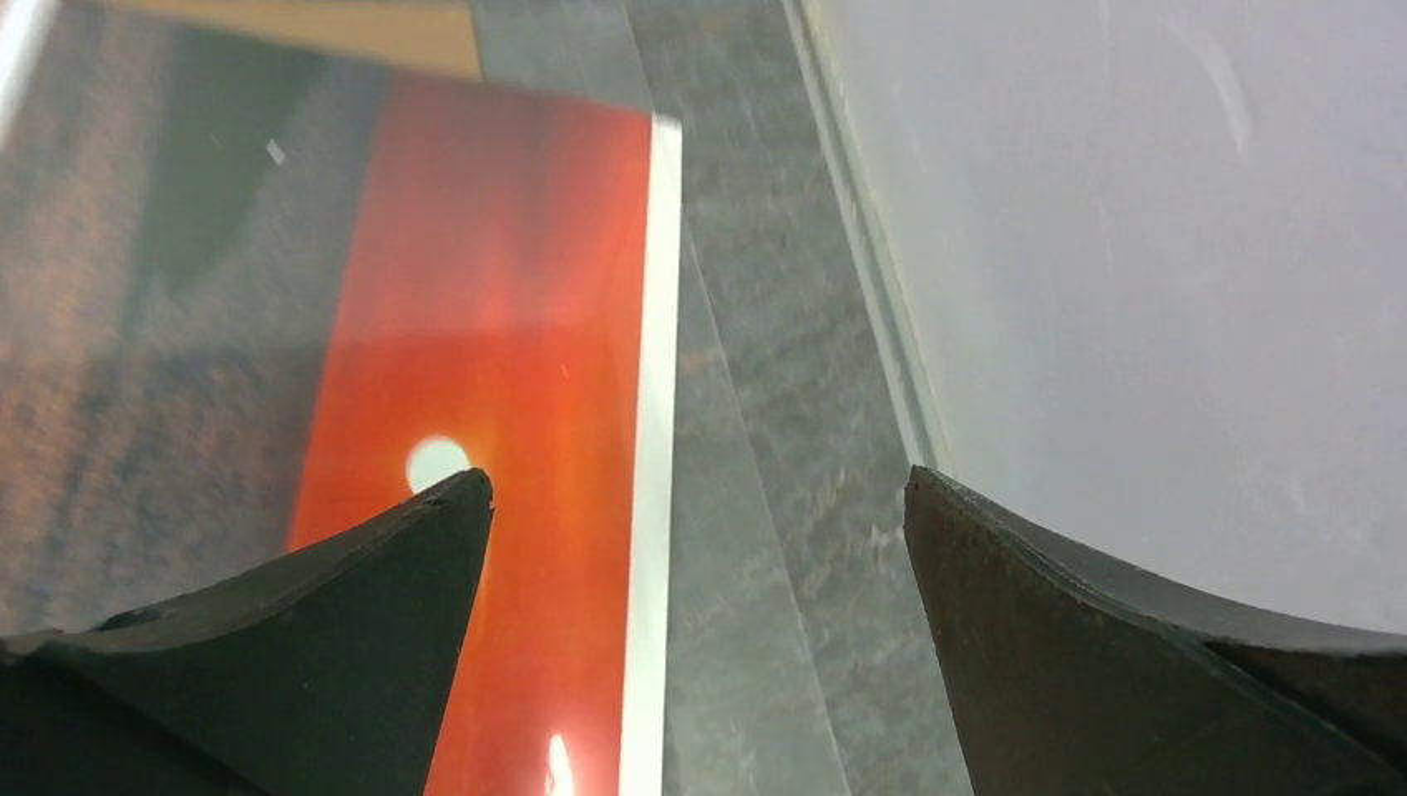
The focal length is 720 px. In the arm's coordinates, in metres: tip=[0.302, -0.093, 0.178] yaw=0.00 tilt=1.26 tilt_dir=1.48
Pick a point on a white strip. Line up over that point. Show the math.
White strip: at (647, 604)
Where the gripper would land: (592, 575)
Offset right in the image: about 0.024 m
Offset up in the image: about -0.010 m
Image right, in the arm's axes = (cos(yaw), sin(yaw)) = (cos(0.00), sin(0.00)) = (1.000, 0.000)
Image up, in the arm's axes = (-sin(yaw), cos(yaw)) = (0.000, 1.000)
Move = offset right * image right + offset up * image up = 0.024 * (1.000, 0.000) + (-0.010) * (0.000, 1.000) = (0.024, -0.010) m
Target = tip + move = (0.302, -0.093) + (0.024, -0.010) = (0.326, -0.103) m
Distance to move = sqrt(0.024^2 + (-0.010)^2) = 0.026 m
Lined up already (within 0.02 m)? 0.026 >= 0.02, so no
